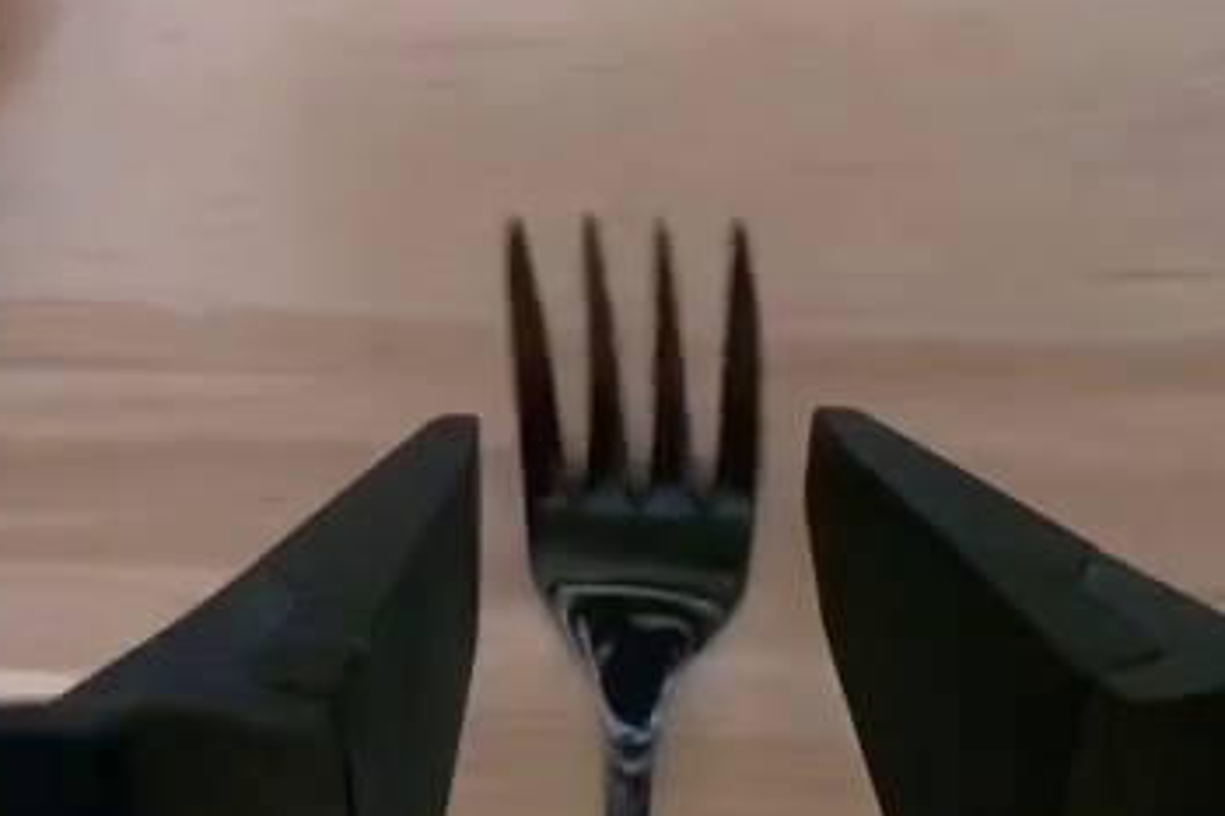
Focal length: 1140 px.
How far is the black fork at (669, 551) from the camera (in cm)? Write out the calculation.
Actual span ≈ 2.6 cm
Edge pixels: (528, 559), (748, 548)
Span in the image = √((748 - 528)² + (559 - 548)²) = 220 px
Distance from the camera = focal length · actual span / span in the image = 1140 · 2.6 / 220 = 13.5 cm
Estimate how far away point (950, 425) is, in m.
0.124
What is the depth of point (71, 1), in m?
0.128
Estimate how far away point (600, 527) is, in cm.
13.3
